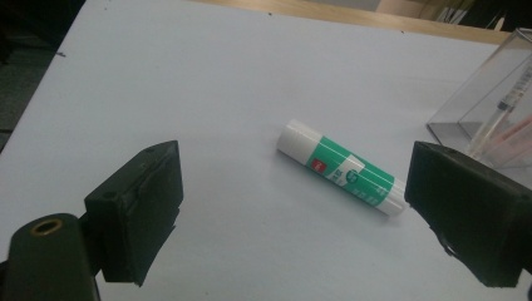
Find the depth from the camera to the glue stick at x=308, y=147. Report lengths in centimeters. approximately 19.1 cm
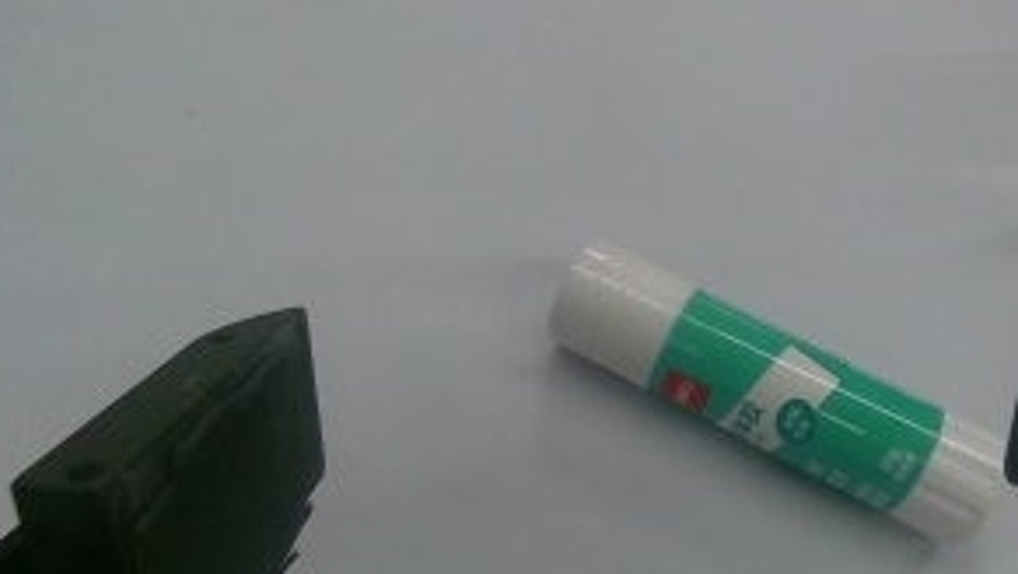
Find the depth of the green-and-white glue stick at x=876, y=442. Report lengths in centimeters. approximately 15.0 cm
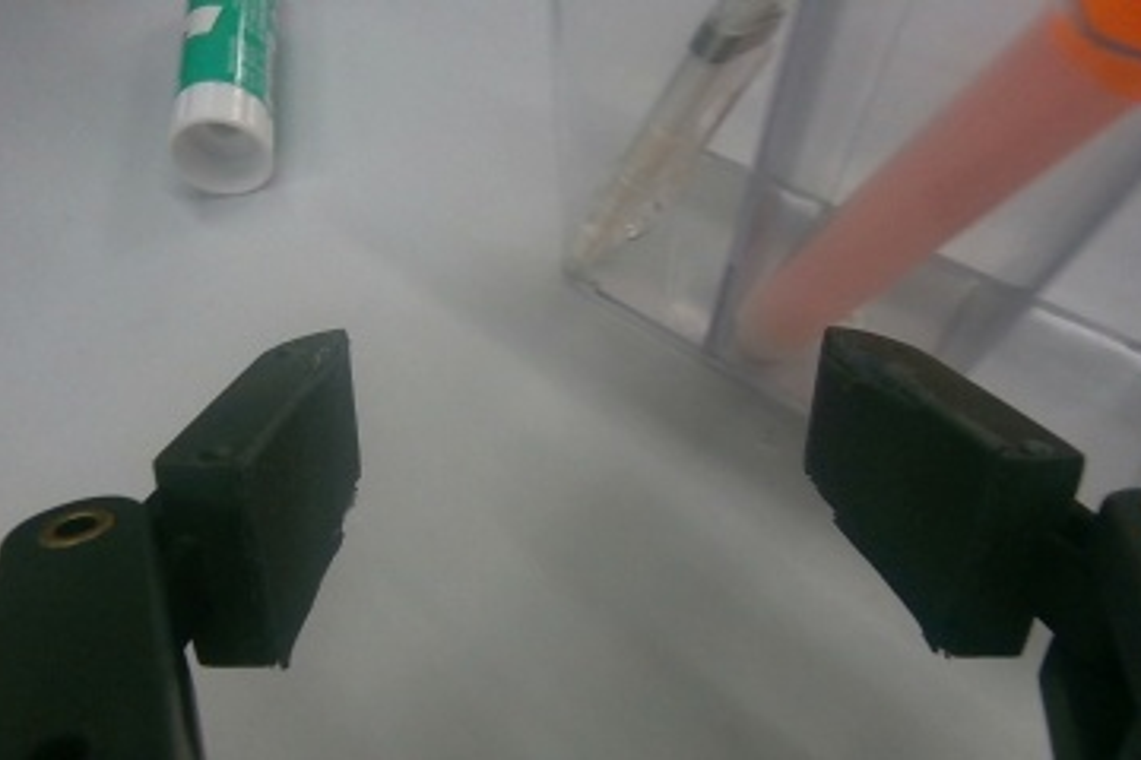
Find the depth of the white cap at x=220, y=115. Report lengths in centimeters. approximately 16.6 cm
